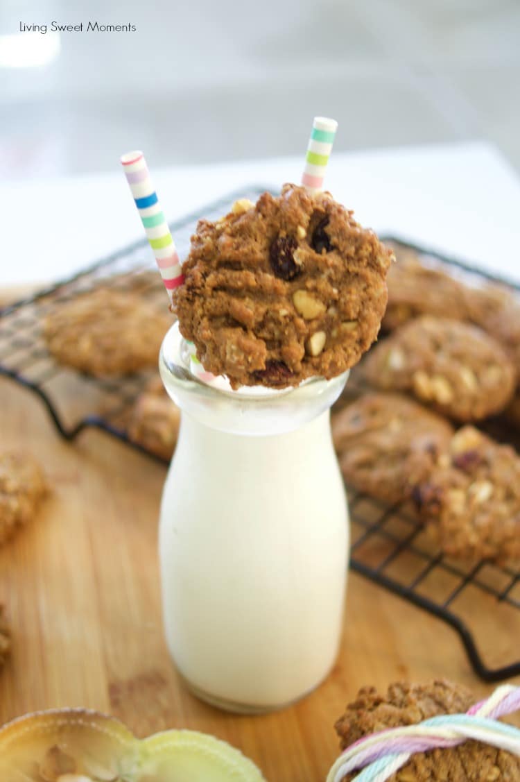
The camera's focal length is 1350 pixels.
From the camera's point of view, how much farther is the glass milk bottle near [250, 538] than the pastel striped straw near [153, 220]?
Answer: approximately 2.7 inches
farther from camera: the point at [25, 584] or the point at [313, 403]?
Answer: the point at [25, 584]
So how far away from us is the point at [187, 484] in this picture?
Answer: approximately 19.4 inches
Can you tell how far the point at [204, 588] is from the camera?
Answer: approximately 19.9 inches
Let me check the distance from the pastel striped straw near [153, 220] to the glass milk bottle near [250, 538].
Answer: approximately 5.1 inches
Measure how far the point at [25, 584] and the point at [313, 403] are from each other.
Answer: approximately 8.6 inches
